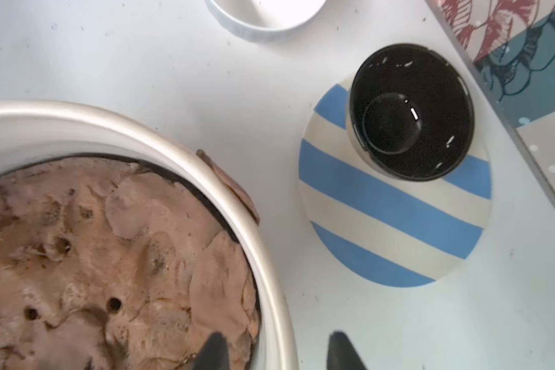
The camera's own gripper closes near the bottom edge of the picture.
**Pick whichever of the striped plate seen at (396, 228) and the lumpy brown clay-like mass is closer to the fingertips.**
the lumpy brown clay-like mass

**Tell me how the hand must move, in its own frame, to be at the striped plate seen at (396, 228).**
right 11.4 cm; down 11.6 cm; forward 20.3 cm

